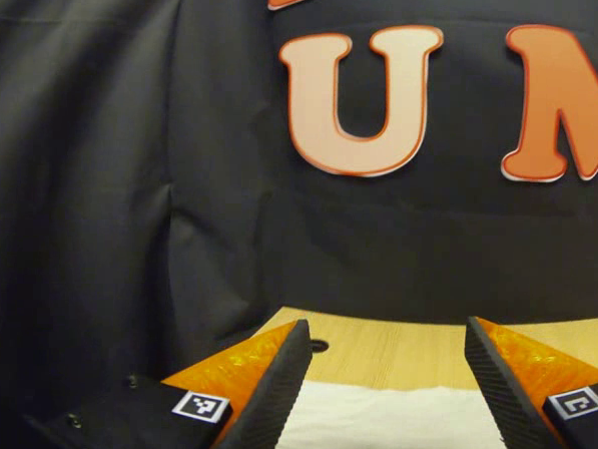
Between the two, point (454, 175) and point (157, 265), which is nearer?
point (454, 175)

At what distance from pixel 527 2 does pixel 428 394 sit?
0.826 meters

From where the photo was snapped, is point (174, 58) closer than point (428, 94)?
No

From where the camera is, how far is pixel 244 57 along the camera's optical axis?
627 mm

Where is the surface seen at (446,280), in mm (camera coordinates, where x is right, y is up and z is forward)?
(299, -140, 610)

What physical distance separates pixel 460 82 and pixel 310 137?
31.6 centimetres

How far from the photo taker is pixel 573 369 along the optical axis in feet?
0.229

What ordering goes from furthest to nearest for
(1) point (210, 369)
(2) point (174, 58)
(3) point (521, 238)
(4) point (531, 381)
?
(2) point (174, 58), (3) point (521, 238), (1) point (210, 369), (4) point (531, 381)

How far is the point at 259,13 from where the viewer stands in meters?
0.597

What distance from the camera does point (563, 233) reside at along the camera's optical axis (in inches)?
17.86

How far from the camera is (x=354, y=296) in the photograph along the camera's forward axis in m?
0.723

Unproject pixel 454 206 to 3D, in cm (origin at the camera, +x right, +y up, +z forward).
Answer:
(28.4, 3.3, 53.8)

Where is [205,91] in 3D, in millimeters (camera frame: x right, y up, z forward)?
(-231, 327, 657)

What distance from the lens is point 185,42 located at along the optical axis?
62.7 centimetres

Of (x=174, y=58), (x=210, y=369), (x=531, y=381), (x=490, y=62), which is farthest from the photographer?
(x=174, y=58)

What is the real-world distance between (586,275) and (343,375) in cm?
54.8

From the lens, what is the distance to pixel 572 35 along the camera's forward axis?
0.996 feet

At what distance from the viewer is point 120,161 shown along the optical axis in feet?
2.023

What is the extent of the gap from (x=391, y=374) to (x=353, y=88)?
2.051 feet

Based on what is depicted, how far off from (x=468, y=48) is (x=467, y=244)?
423mm

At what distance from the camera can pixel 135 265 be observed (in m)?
0.676

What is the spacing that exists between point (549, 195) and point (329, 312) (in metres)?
0.579

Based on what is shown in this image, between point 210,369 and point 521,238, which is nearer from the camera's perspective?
point 210,369
